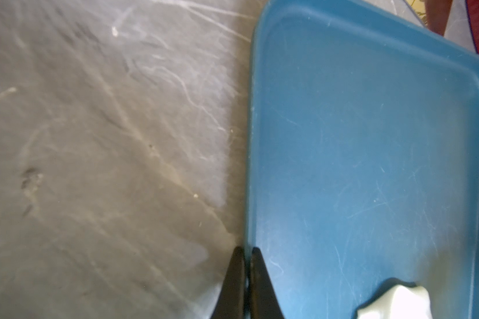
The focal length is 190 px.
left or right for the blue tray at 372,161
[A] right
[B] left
A
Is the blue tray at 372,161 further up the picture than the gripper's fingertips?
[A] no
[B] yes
B
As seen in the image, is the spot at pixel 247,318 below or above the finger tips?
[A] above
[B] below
B
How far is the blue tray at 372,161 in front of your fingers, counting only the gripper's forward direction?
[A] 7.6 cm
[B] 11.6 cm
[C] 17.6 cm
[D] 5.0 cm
D
